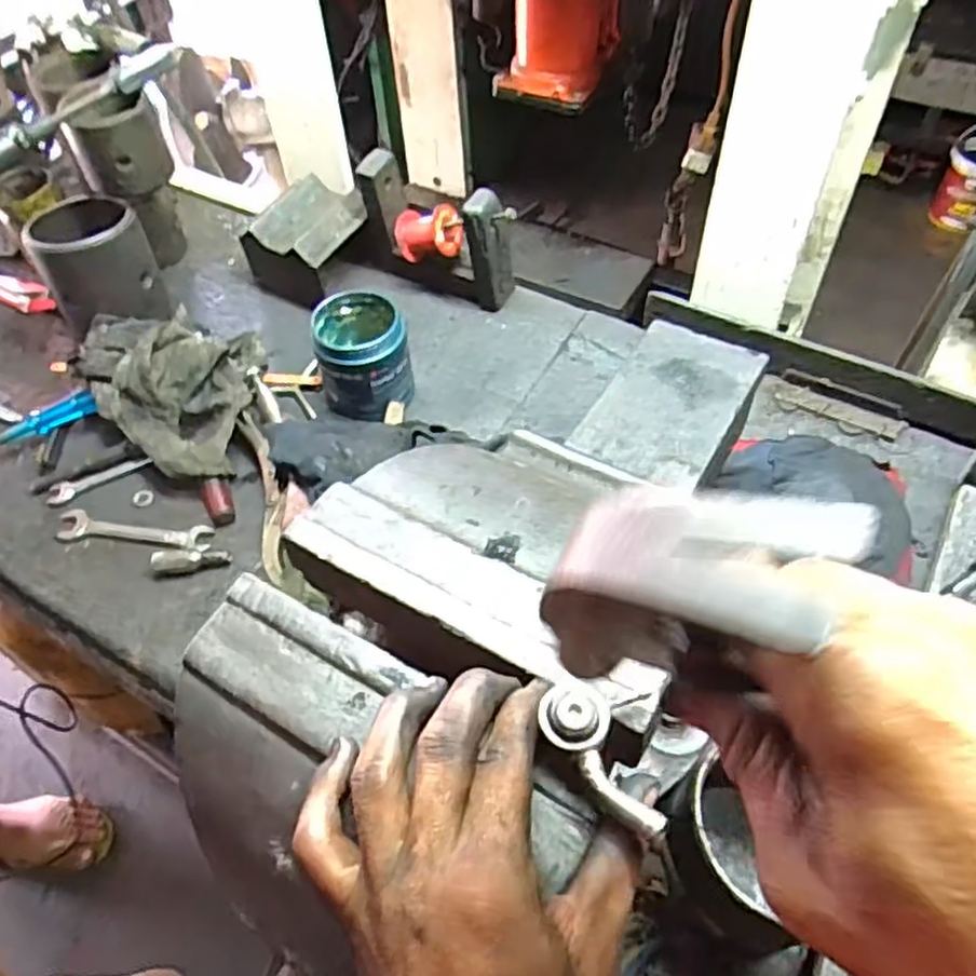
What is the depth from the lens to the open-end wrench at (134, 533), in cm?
71.7
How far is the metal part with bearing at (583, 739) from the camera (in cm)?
28.7
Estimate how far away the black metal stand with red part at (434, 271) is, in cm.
84.4
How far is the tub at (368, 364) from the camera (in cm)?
76.4
